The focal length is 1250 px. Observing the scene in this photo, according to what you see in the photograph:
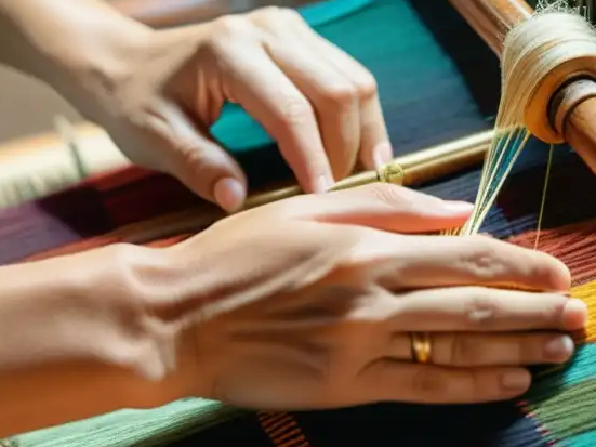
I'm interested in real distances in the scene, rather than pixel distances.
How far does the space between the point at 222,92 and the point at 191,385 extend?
266 mm

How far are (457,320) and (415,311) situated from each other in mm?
24

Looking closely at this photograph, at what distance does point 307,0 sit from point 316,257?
0.62 meters

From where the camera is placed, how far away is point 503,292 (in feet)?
2.34

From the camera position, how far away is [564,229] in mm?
830

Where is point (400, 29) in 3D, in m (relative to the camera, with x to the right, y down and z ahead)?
(0.09, -0.17, 1.10)

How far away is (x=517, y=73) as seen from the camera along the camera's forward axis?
727 mm

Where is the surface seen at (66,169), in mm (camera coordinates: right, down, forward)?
(-229, -54, 1261)

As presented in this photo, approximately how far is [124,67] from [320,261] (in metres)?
0.31

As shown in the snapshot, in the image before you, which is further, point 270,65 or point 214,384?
point 270,65

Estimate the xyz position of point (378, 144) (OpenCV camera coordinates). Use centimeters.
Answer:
(6, -6, 91)

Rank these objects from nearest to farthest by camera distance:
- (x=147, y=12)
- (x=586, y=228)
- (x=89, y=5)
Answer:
(x=586, y=228) → (x=89, y=5) → (x=147, y=12)

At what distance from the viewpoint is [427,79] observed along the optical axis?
3.40 ft

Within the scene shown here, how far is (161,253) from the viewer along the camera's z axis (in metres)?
0.73

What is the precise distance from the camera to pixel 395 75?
105cm

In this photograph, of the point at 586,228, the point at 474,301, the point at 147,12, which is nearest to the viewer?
the point at 474,301

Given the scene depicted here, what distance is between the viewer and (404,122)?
990mm

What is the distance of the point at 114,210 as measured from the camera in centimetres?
95

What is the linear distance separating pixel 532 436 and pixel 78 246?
0.38 metres

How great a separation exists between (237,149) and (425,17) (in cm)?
25

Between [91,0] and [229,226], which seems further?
[91,0]

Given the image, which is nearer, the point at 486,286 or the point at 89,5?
the point at 486,286

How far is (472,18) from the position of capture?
33.8 inches
